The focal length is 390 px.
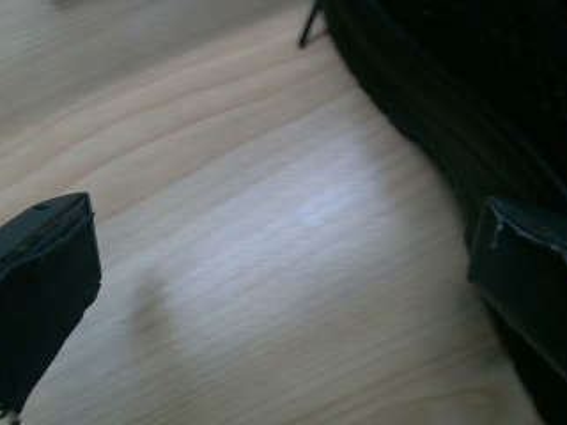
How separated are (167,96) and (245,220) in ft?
0.19

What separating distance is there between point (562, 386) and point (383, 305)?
43mm

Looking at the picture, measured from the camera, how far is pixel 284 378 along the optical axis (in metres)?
0.10

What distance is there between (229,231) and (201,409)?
0.168 ft

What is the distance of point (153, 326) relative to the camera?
0.11 m

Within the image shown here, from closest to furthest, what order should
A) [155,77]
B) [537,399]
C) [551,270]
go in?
1. [551,270]
2. [537,399]
3. [155,77]

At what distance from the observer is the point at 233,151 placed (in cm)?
13.2

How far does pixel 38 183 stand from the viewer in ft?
0.41

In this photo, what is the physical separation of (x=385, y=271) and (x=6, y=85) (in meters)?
0.15

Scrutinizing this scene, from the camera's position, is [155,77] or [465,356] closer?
[465,356]

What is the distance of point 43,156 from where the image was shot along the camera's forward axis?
0.13 metres

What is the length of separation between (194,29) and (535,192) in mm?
133

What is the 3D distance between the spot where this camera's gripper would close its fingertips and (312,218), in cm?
2.0

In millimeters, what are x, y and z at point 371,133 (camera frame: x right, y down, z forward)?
(30, -28, 136)

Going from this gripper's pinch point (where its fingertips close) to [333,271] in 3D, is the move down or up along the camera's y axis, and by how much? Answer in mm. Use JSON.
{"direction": "down", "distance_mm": 22}

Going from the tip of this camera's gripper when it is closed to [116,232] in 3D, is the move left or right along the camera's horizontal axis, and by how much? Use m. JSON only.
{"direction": "left", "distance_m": 0.051}

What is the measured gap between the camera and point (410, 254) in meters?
0.12

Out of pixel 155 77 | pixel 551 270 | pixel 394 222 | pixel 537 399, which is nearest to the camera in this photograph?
pixel 551 270

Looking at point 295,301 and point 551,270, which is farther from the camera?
point 295,301

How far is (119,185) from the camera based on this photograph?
126 mm

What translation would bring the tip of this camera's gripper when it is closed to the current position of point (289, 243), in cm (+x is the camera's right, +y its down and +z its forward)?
(0.4, 1.4, 1.2)

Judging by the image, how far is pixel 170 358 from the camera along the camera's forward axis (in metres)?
0.10

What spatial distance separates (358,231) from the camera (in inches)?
4.81

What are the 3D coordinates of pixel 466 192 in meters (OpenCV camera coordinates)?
(0.053, -0.006, 0.114)

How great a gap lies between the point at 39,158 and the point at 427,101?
0.425 ft

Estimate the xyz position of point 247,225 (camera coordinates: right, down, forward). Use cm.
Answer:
(-1.2, 0.4, 12.2)
